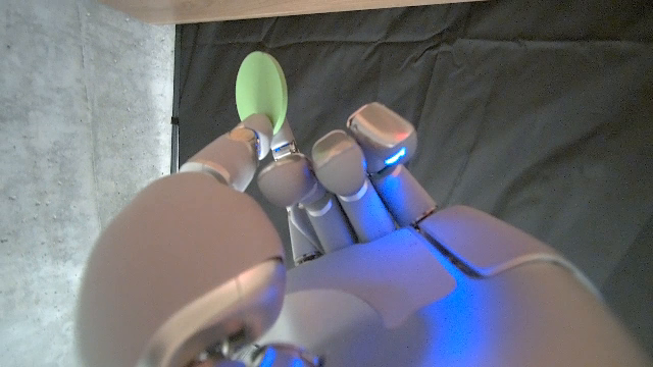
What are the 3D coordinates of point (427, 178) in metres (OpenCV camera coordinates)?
(0.234, -0.021, 0.504)

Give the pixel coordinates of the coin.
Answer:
(261,89)

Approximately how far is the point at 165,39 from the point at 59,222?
55.2 cm

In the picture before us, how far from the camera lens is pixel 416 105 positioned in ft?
1.558

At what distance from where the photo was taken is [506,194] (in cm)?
45.6

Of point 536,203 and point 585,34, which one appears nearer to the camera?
point 585,34

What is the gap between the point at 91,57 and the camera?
1.838ft

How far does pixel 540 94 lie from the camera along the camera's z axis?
39.6 centimetres

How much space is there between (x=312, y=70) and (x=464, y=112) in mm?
339

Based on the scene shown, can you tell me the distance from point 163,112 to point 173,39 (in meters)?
0.210

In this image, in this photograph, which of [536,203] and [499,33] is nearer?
[499,33]

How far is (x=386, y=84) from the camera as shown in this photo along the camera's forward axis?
48.7cm

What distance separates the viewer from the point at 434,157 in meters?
0.488

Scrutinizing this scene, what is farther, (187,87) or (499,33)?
(187,87)

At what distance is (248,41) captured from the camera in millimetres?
589

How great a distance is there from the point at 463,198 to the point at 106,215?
98.1 centimetres

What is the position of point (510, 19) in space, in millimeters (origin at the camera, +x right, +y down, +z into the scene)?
(322, -265, 386)

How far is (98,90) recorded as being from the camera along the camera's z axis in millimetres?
590
